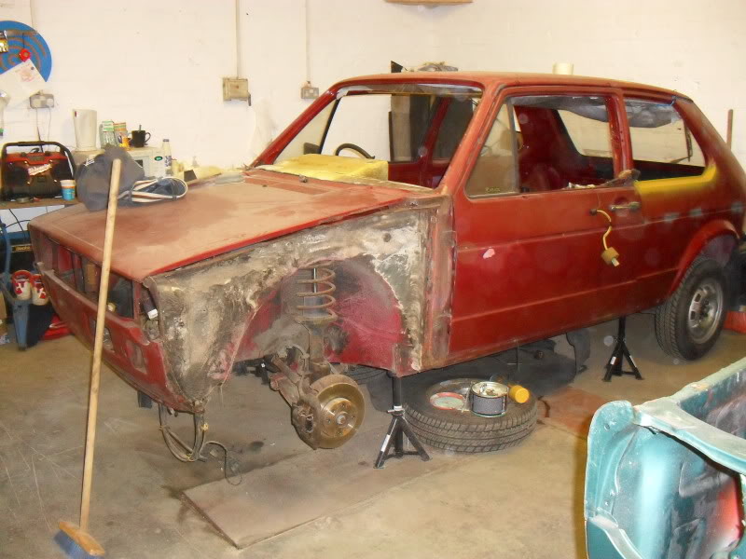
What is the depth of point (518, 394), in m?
3.16
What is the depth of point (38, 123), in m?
4.61
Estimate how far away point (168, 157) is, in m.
4.81
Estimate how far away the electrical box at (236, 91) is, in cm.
550.0
